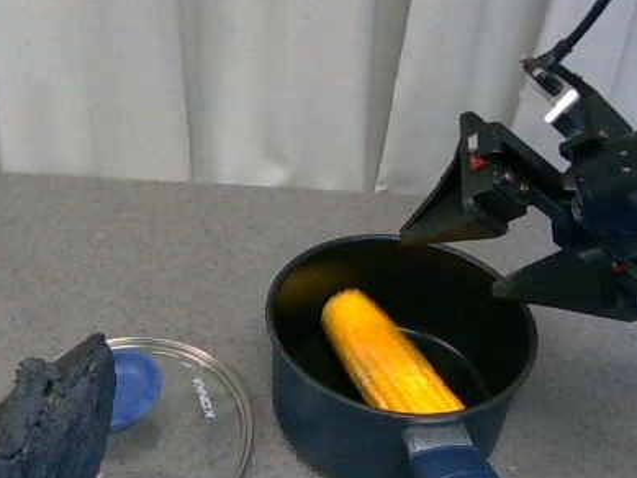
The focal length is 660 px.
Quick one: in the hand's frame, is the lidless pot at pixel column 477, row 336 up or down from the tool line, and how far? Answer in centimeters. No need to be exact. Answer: down: 23 cm
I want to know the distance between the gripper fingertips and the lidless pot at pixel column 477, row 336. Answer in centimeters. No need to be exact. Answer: approx. 38 cm
